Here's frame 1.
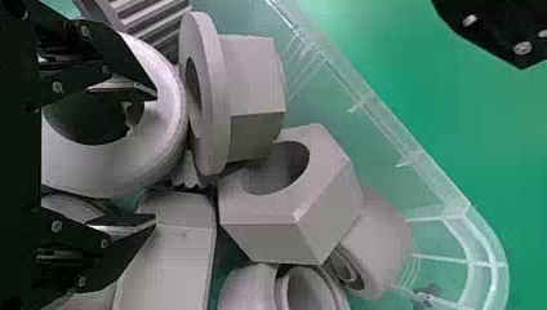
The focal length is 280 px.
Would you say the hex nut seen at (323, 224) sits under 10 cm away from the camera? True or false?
false
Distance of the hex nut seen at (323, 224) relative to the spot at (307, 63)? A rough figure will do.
approximately 10 cm
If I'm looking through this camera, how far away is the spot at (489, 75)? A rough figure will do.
approximately 45 cm
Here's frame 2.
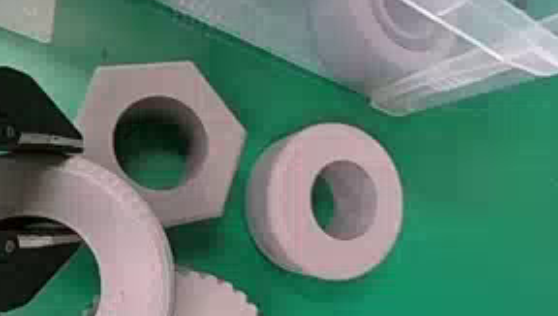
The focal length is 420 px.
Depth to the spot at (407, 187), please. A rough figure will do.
approximately 35 cm
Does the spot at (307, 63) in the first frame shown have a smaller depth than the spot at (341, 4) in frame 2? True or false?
true
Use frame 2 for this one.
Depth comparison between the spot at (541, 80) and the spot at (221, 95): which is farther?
the spot at (541, 80)
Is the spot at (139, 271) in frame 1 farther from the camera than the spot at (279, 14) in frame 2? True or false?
false
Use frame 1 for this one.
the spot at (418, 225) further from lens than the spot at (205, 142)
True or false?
true
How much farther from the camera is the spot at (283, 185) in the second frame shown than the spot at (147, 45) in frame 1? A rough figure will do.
7 cm
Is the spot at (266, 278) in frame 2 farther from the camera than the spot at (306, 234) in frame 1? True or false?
true
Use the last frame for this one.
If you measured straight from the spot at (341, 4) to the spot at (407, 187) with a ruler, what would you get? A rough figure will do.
approximately 17 cm
